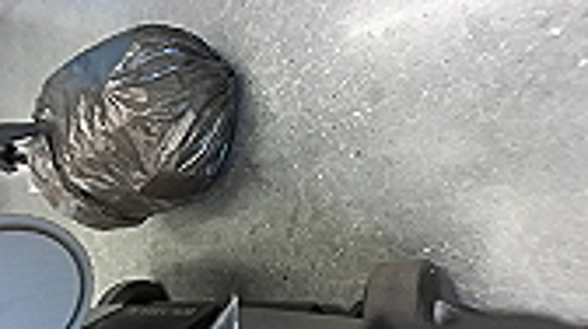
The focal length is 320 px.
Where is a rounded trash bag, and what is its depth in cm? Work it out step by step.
Pixel: (145, 127)
Opposite edges: (94, 46), (173, 206)
Size in pixels = √((173 − 94)² + (206 − 46)²) = 178 px
Actual size ≈ 24.3 cm
Distance from the camera = focal length × actual size / size in pixels = 320 × 24.3 / 178 = 43.7 cm
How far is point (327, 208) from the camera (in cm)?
45.2
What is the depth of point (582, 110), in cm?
29.4
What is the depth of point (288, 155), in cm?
48.0
